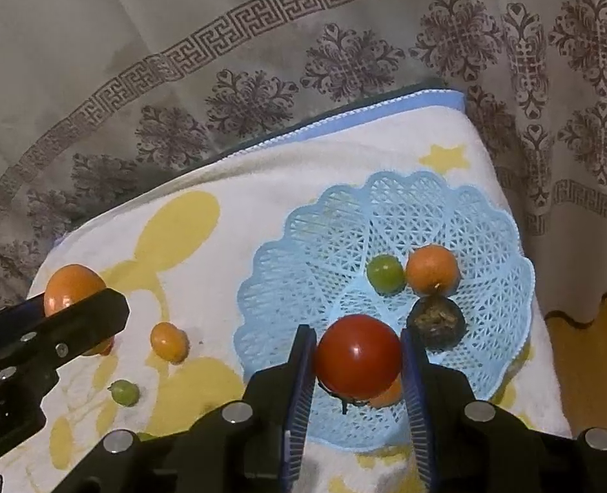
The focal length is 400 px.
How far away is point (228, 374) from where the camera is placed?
34.5 centimetres

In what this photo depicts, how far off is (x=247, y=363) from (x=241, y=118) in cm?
40.4

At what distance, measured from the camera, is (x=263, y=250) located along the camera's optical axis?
0.33 meters

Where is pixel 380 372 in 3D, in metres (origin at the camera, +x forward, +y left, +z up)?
(0.111, -0.022, -0.037)

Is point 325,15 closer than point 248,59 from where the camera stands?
Yes

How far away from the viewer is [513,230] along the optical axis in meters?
0.23

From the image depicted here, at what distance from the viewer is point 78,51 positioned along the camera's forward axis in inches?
18.29

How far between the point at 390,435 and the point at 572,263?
64.3 centimetres

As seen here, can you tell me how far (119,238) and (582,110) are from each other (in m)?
0.70

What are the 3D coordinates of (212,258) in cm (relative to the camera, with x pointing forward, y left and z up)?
(44.7, 10.4, -1.4)

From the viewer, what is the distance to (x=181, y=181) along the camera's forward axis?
1.864 ft

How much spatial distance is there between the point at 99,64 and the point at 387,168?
0.45 m

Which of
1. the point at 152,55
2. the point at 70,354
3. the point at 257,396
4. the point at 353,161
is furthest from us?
the point at 152,55

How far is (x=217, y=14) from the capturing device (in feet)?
1.43

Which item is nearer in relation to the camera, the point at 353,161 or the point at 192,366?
the point at 192,366

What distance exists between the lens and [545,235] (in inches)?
23.25

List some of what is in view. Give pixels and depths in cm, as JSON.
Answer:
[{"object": "perforated blue plastic basket", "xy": [308, 255], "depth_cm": 34.0}, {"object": "glossy round tomato", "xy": [358, 355], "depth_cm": 11.1}]

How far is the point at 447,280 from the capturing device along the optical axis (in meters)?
0.27
